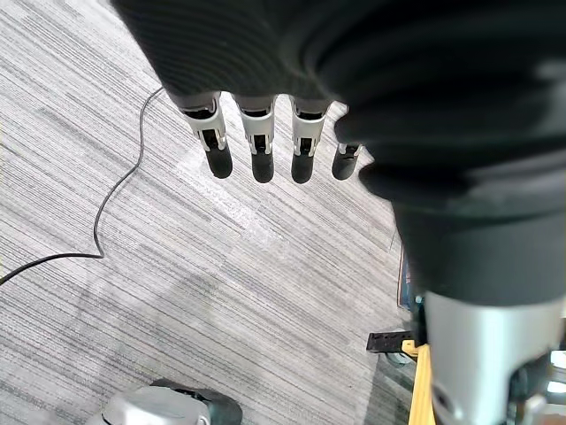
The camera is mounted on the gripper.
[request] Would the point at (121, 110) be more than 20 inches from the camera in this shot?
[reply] yes
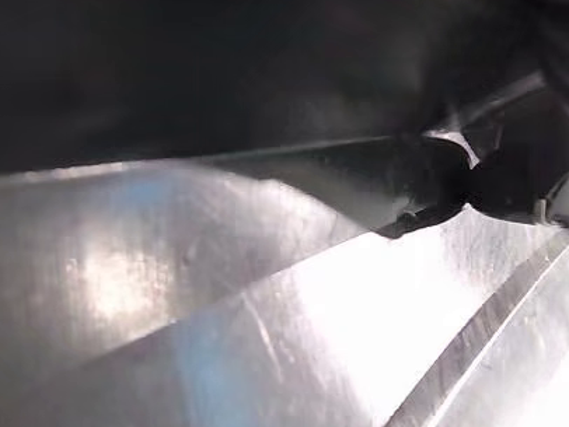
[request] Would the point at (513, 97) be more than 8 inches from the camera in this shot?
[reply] no
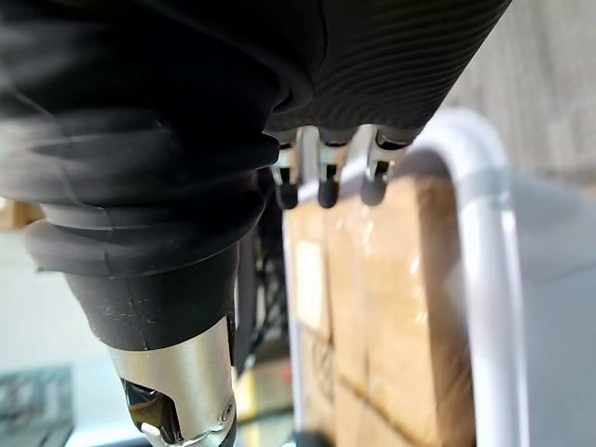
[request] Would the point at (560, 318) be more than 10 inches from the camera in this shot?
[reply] no
